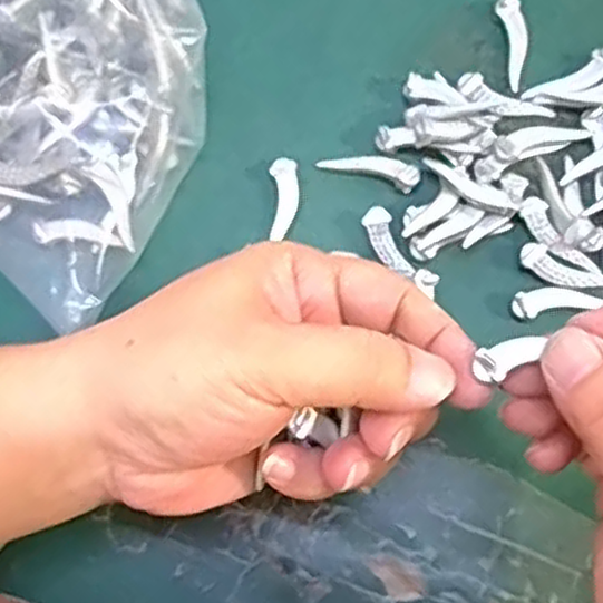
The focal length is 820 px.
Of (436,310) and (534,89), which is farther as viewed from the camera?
(534,89)

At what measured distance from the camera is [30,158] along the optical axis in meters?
0.314

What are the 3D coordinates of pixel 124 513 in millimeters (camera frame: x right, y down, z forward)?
(-62, 75, 288)

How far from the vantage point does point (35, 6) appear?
315 millimetres

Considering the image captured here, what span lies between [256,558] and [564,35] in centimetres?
23.8

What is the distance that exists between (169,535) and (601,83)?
238mm

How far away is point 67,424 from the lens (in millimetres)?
221

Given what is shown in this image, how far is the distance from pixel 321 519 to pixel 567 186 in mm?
157

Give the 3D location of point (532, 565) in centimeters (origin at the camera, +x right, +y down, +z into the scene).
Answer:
(8.1, 9.2, 27.7)

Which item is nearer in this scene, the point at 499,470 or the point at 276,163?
the point at 499,470

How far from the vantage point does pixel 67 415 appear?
220mm

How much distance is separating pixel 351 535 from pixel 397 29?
0.663ft

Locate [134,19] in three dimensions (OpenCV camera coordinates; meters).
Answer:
(-0.060, -0.100, 0.312)

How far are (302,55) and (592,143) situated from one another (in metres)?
0.119

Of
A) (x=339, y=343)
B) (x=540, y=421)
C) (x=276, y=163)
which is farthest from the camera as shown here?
(x=276, y=163)

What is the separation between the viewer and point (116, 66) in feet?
1.023

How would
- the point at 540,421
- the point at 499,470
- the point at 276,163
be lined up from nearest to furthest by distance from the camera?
1. the point at 540,421
2. the point at 499,470
3. the point at 276,163

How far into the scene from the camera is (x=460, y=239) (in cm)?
30.9

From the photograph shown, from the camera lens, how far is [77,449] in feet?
0.736

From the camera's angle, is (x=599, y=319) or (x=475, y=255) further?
(x=475, y=255)

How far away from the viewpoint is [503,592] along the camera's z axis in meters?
0.274

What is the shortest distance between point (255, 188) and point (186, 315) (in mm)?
112

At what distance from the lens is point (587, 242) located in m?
0.307
